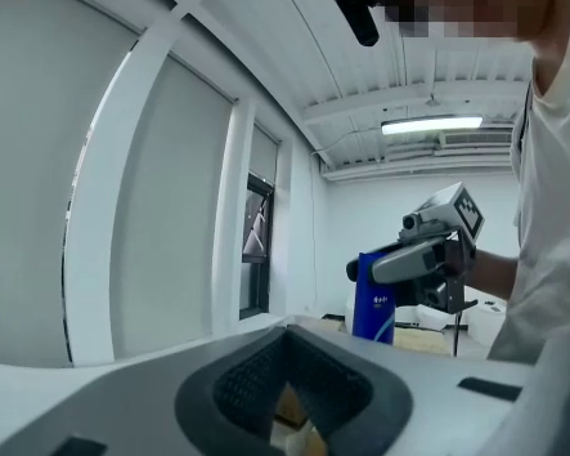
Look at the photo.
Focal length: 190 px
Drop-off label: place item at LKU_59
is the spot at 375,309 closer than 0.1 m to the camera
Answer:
no
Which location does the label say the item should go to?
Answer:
The label says the item should go to LKU_59.
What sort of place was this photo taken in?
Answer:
A white-walled indoor room
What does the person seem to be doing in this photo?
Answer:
They seem to be using a hand-held gripper to hold or move a blue object.
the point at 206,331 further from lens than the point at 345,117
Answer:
no
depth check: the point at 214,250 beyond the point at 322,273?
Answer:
no
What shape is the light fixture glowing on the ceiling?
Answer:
Long and narrow
